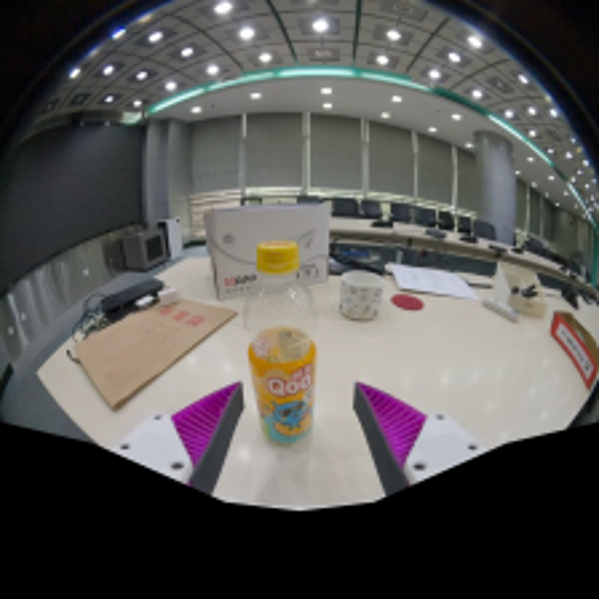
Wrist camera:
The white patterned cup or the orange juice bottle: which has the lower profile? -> It's the white patterned cup.
